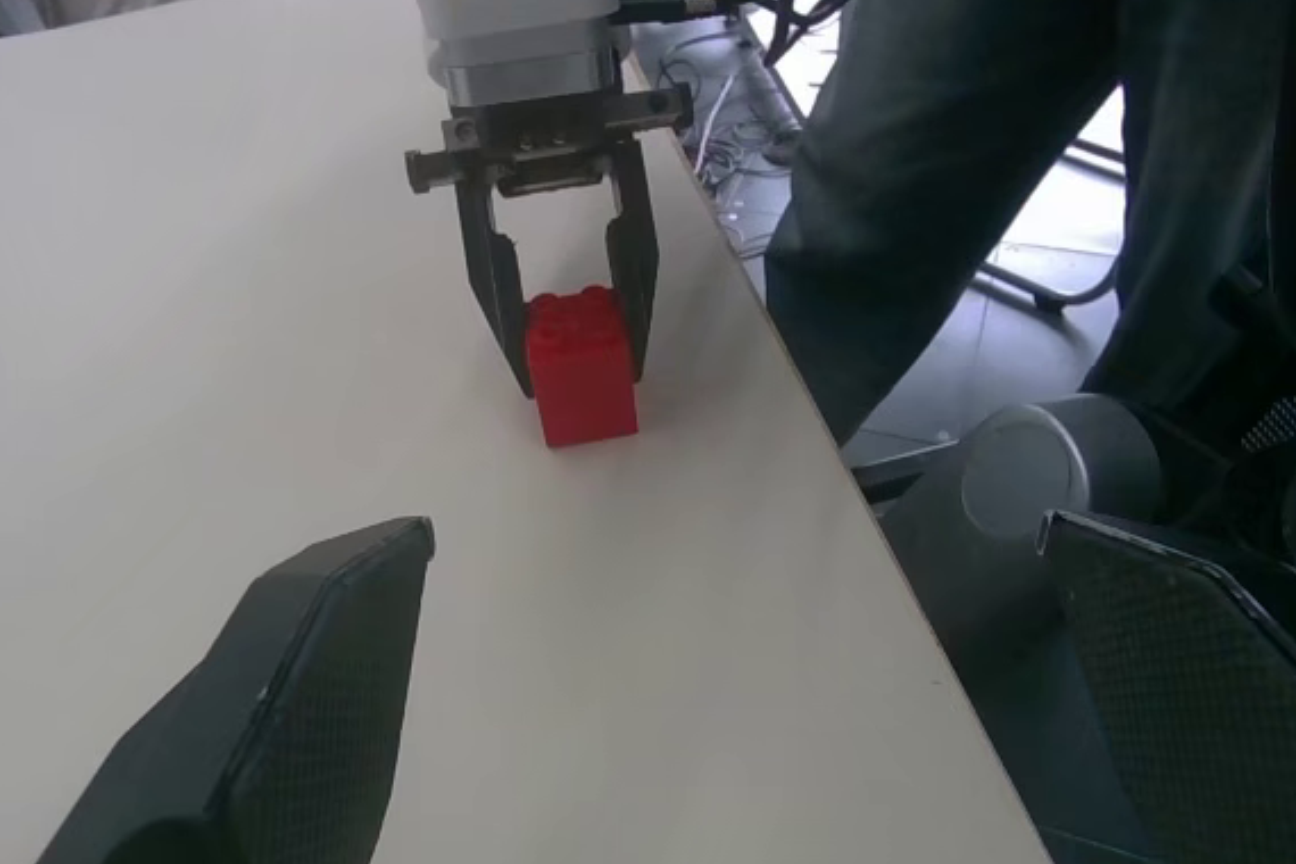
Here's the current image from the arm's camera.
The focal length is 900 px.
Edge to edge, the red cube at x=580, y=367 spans 3.4 centimeters.
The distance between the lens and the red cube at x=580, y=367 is 29.5 centimeters.
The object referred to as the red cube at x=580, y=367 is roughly 5.0 centimeters long.
